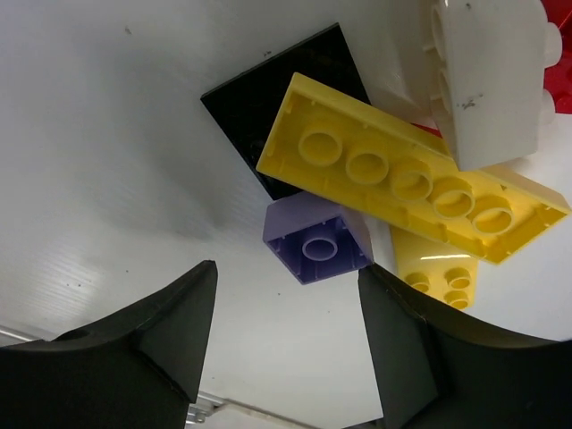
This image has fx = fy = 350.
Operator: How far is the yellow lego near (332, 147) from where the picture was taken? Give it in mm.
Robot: 104 mm
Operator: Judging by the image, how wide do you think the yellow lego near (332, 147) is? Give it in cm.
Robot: 3.2 cm
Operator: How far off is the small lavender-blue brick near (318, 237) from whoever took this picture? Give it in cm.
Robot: 12.3 cm
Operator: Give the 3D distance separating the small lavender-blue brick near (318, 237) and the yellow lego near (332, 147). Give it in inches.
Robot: 1.3 in
